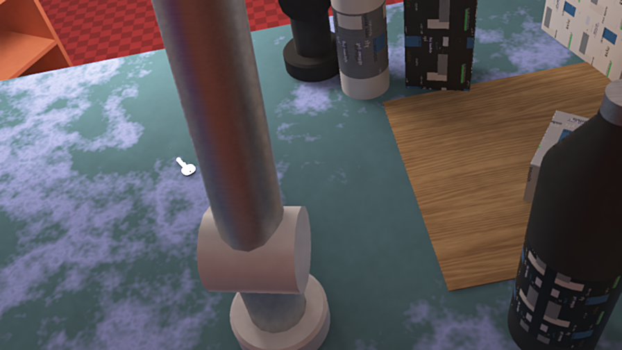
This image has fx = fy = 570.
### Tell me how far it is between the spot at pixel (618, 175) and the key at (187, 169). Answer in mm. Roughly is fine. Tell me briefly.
Roughly 587 mm in a straight line.

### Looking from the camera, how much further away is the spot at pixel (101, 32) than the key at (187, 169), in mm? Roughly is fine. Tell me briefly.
It's 1657 mm deeper.

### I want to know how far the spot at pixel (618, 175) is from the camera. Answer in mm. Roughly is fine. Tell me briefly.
It's 391 mm away.

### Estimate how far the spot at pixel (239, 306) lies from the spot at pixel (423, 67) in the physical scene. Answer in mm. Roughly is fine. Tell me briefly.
Looks like 450 mm.

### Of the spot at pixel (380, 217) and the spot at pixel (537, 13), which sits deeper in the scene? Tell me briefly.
The spot at pixel (537, 13) is further away.

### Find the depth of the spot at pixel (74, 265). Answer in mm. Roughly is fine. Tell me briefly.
About 743 mm from the camera.

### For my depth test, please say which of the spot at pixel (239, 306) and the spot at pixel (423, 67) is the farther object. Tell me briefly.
That would be the spot at pixel (423, 67).

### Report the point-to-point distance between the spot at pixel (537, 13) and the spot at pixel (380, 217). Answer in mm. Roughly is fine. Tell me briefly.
Somewhere around 509 mm.

